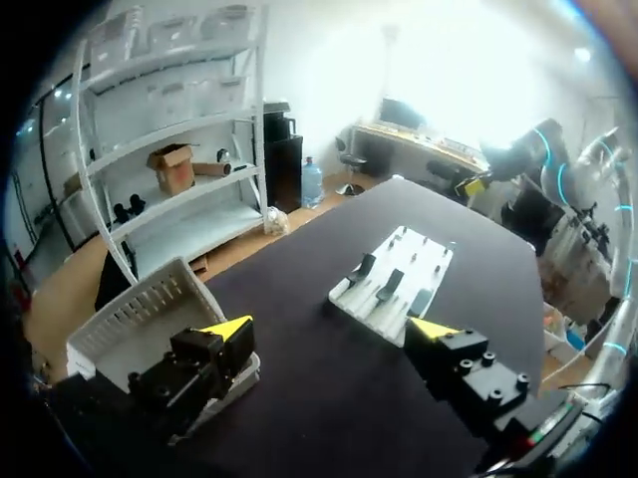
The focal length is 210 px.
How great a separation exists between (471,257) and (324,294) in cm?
39.5

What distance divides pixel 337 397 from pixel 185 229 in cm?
170.4

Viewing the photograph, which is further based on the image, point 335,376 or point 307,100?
point 307,100

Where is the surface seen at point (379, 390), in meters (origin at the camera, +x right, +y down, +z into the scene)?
(0.069, 0.200, 0.228)

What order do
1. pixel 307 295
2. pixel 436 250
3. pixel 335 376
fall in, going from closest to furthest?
pixel 335 376 < pixel 307 295 < pixel 436 250

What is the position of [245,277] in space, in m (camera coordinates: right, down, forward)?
(-0.157, 0.064, 0.375)

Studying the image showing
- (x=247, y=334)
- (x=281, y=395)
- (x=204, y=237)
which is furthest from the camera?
(x=204, y=237)

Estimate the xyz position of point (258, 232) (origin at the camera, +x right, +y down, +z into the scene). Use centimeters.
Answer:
(-58.4, -9.3, 169.4)

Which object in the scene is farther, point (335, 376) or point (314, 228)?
point (314, 228)

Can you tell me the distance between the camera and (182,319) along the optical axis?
0.931ft

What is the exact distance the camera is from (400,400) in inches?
8.40

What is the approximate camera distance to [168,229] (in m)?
1.404

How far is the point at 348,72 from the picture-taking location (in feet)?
5.941

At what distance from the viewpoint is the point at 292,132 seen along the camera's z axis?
1.643 m

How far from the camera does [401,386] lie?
0.230 m

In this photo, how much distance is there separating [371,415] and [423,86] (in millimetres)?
3184

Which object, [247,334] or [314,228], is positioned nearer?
[247,334]

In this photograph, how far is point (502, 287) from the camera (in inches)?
14.72

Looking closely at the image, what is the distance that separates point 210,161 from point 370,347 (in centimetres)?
176.1

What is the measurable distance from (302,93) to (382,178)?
65.23 inches

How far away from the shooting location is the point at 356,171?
2.990 metres

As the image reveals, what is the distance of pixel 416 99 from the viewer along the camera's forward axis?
7.142 ft

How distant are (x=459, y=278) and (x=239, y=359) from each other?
1.509 feet
